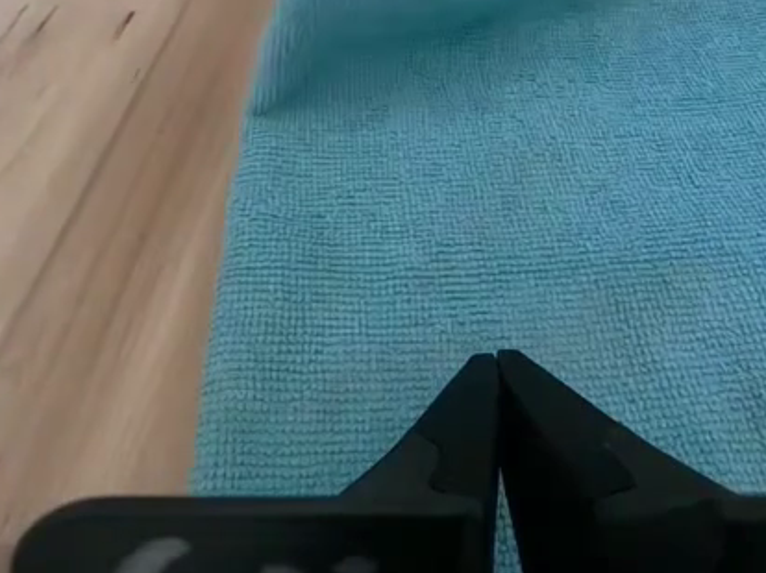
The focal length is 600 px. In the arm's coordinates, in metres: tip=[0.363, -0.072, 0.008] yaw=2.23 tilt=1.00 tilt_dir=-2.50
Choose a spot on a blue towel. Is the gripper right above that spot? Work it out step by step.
Blue towel: at (622, 159)
Where the gripper would land: (487, 402)
Gap right in the picture ≈ 0.037 m
Gap up in the picture ≈ 0.065 m
Picture right, in the arm's axes = (cos(yaw), sin(yaw)) = (cos(2.23), sin(2.23)) = (-0.612, 0.790)
Picture up, in the arm's axes = (-sin(yaw), cos(yaw)) = (-0.790, -0.612)
Move = gap right × picture right + gap up × picture up = 0.037 × (-0.612, 0.790) + 0.065 × (-0.790, -0.612) = (-0.074, -0.011) m
Goal = tip + move = (0.363, -0.072) + (-0.074, -0.011) = (0.289, -0.083) m
Length of the move = √((-0.074)² + (-0.011)²) = 0.075 m
Lined up (within 0.02 m)? 0.075 ≥ 0.02, so no
